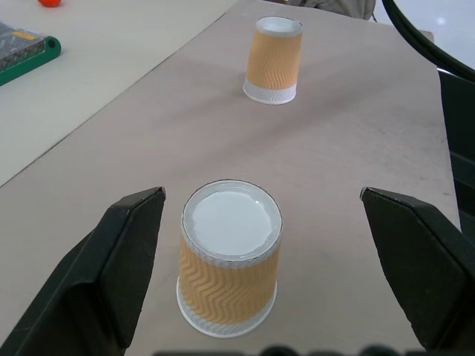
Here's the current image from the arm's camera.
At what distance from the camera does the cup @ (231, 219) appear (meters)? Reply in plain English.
Measured from the camera, the cup @ (231, 219) is 0.15 m away.
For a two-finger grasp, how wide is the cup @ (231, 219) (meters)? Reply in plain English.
The span of the cup @ (231, 219) from edge to edge is 0.05 m.
